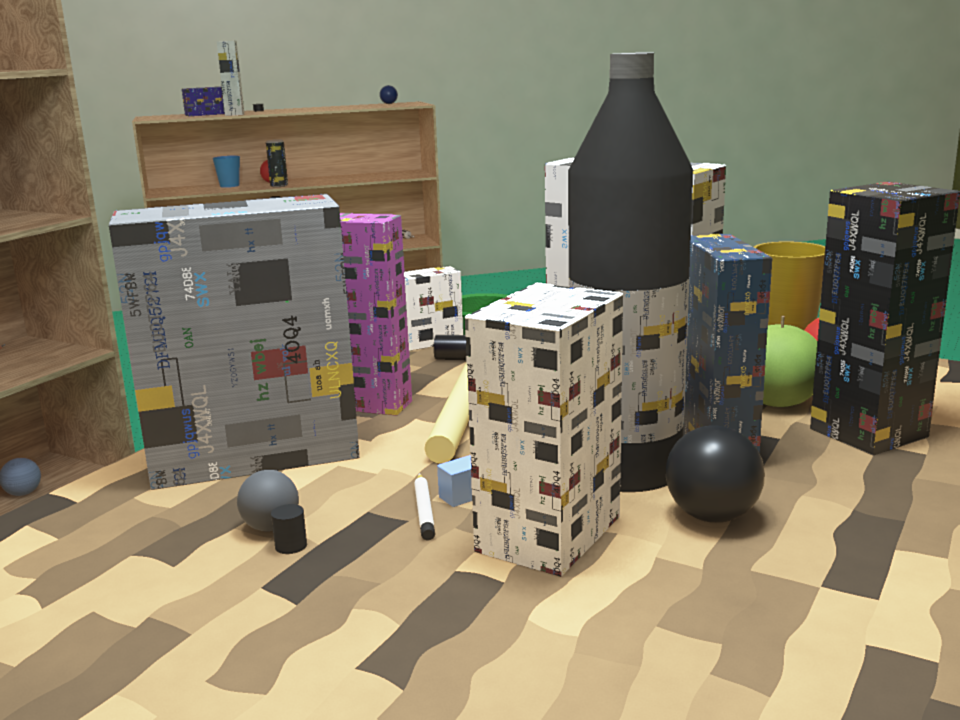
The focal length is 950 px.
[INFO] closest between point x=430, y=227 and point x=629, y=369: point x=629, y=369
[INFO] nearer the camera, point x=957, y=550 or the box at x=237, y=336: point x=957, y=550
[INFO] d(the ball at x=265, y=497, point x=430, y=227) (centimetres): 247.8
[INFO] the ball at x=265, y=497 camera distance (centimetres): 65.1
